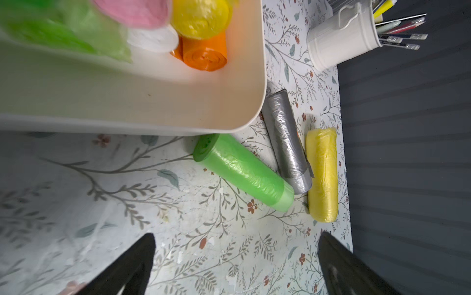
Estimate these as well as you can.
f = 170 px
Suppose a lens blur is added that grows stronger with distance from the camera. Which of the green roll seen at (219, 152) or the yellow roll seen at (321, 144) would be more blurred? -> the yellow roll
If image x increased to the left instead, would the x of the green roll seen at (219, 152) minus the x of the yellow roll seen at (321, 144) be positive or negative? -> positive
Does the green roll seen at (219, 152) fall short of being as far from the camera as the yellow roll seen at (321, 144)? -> yes
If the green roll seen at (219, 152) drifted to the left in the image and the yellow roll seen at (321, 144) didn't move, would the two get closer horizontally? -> no
